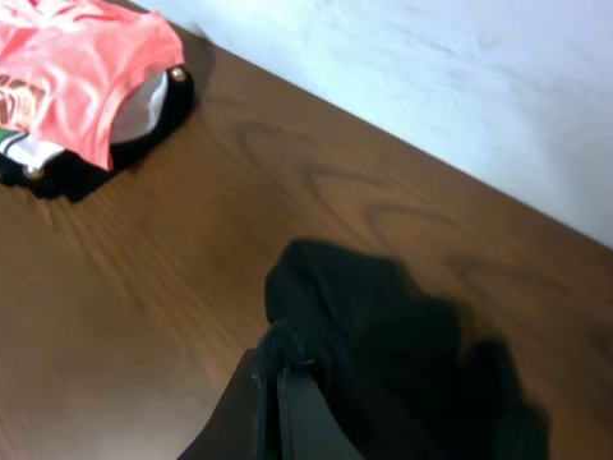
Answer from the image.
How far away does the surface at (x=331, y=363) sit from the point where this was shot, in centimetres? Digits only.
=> 39.1
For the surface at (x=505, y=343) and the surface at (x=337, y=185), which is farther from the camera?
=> surface at (x=337, y=185)
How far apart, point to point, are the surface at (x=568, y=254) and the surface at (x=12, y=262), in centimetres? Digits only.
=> 61.6
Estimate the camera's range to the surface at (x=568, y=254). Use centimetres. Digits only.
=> 43.8
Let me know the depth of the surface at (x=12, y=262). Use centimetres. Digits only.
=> 46.5
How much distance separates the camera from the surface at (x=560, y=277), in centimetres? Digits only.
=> 42.7
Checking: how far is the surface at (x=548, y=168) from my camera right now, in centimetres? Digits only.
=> 41.4
